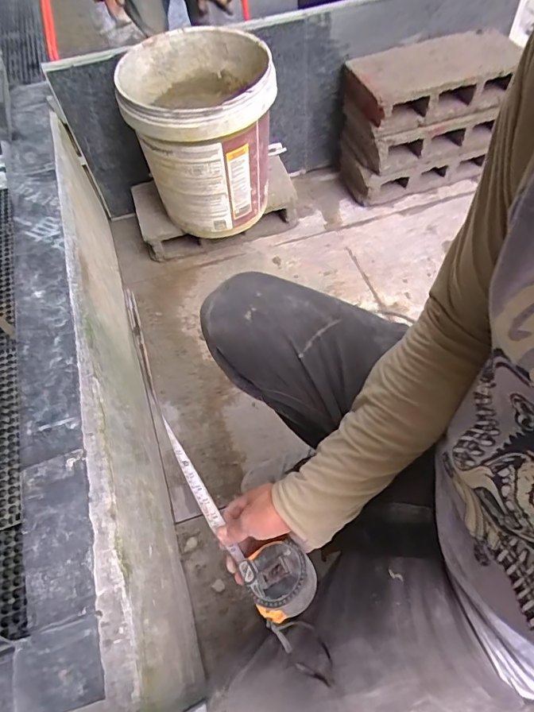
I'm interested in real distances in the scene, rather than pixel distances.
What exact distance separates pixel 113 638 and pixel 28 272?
550 millimetres

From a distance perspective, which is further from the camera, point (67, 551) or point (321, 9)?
point (321, 9)

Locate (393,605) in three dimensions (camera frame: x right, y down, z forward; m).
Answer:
(0.127, 0.250, 0.445)

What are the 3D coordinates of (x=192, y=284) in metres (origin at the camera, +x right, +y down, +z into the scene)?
(-0.186, -0.180, 1.114)

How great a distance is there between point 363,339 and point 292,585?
10.34 inches

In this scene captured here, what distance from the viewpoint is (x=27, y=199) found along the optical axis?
826mm

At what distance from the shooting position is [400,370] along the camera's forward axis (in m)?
0.443

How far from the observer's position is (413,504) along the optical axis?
1.518ft

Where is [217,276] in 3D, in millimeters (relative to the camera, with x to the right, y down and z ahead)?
(-127, -202, 1136)

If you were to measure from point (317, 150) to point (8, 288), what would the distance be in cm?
104.3

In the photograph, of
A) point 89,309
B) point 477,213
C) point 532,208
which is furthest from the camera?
point 89,309

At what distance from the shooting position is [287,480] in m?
0.473

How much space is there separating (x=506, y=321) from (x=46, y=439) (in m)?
0.524

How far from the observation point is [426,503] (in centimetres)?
46.3

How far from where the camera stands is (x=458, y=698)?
1.409 feet

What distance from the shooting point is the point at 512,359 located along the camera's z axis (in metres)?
0.273

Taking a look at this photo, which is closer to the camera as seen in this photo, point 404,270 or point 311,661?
point 311,661

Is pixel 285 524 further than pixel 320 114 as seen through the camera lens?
No

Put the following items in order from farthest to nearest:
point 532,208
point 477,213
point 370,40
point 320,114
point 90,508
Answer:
point 320,114
point 370,40
point 90,508
point 477,213
point 532,208

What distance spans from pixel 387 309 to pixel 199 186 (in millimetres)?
509

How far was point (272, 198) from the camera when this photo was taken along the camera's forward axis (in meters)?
1.129

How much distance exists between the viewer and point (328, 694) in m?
0.457

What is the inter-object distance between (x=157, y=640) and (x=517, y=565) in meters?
0.391
